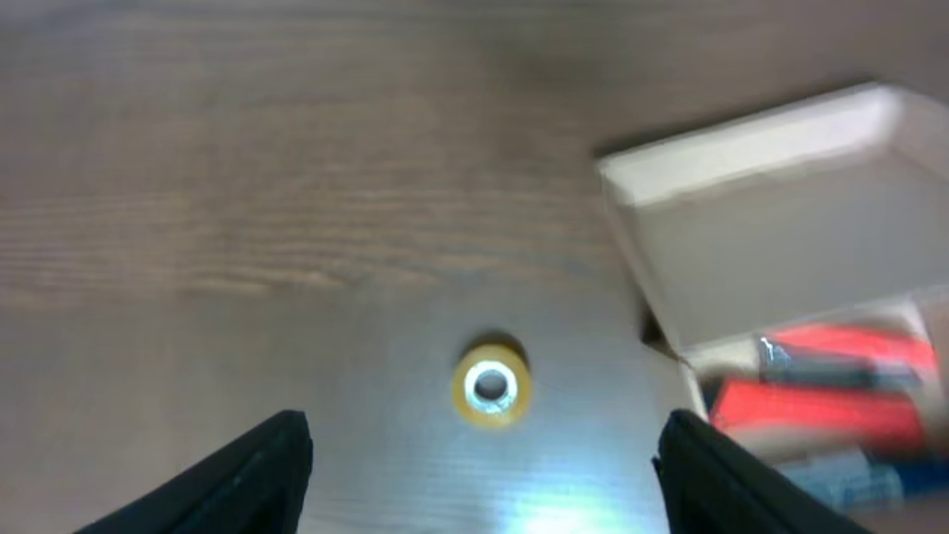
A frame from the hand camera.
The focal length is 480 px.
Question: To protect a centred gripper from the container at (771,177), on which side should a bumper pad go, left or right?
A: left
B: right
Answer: B: right

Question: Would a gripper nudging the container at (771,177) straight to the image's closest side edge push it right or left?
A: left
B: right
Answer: B: right

